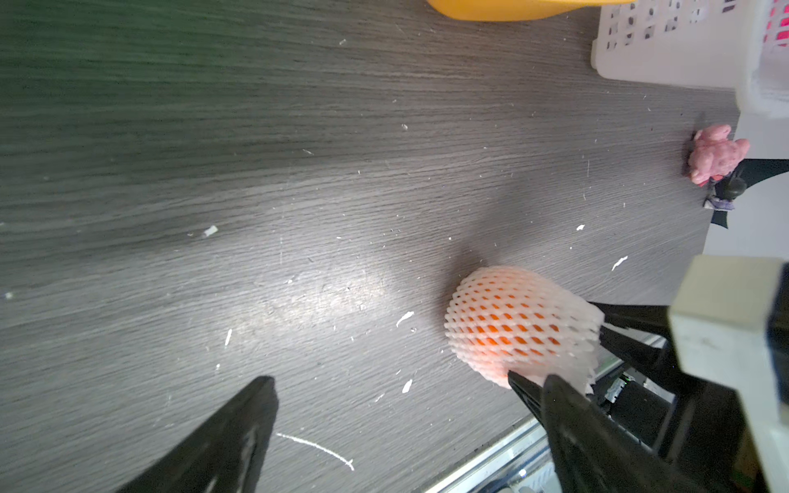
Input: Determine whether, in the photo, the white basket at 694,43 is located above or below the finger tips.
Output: above
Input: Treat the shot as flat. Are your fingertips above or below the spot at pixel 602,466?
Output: above
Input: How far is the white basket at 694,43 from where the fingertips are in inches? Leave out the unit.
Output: 9.8
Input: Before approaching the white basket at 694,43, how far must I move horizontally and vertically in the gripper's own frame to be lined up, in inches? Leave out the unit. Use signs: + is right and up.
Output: (7.0, 4.4)
